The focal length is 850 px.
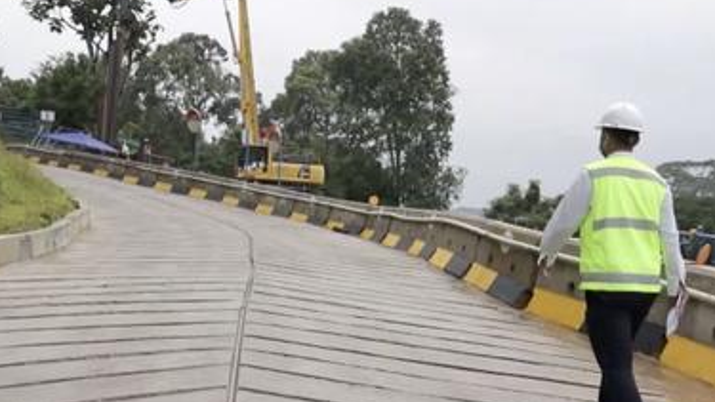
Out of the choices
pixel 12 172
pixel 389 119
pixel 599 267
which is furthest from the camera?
pixel 389 119

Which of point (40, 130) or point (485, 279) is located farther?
point (40, 130)

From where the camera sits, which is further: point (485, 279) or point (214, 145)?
point (214, 145)

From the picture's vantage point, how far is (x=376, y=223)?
17.9 meters

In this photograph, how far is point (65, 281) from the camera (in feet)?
27.1

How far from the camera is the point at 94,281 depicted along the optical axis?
8.37 meters

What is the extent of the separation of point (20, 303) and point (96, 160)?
84.7ft

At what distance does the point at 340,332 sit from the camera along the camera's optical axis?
6.65m

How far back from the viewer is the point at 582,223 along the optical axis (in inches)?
171

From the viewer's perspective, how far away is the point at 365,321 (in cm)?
734

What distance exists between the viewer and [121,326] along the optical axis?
6.16m

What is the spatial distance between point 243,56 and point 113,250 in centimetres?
3067

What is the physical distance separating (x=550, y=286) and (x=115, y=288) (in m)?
4.41

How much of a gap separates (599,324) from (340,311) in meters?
3.75

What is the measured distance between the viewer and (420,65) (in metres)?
55.0

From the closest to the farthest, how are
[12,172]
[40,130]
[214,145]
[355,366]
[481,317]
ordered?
[355,366], [481,317], [12,172], [40,130], [214,145]

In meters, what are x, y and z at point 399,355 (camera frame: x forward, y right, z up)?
(6.08, 0.30, -1.11)

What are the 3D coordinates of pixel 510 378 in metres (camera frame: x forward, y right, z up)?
(5.79, 1.03, -1.20)

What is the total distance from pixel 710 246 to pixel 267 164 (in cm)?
2754

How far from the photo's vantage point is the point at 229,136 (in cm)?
6562

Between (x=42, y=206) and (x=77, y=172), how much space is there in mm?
18766

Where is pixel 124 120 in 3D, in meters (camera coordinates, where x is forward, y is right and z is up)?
(64.35, -17.94, 6.18)

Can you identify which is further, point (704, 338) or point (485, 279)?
point (485, 279)
